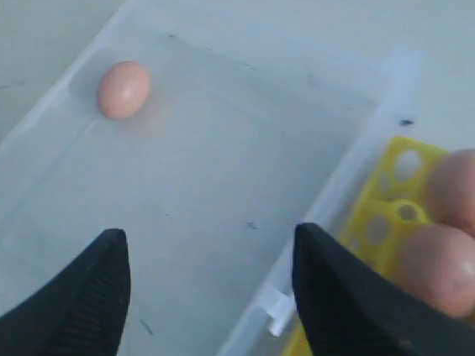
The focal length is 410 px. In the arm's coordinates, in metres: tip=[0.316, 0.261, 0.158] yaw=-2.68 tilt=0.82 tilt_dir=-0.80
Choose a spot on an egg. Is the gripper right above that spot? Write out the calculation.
Egg: pixel (123, 88)
Going straight down, the gripper lands at: (275, 291)
Gap right in the image ≈ -0.119 m
Gap up in the image ≈ 0.162 m
Image right, in the arm's axes = (cos(yaw), sin(yaw)) = (cos(-2.68), sin(-2.68)) = (-0.895, -0.445)
Image up, in the arm's axes = (-sin(yaw), cos(yaw)) = (0.445, -0.895)
Move = gap right × image right + gap up × image up = -0.119 × (-0.895, -0.445) + 0.162 × (0.445, -0.895) = (0.179, -0.092) m
Goal = tip + move = (0.316, 0.261) + (0.179, -0.092) = (0.495, 0.169) m
Distance to move = √(0.179² + (-0.092)²) = 0.201 m
Lined up (within 0.02 m)? 0.201 ≥ 0.02, so no
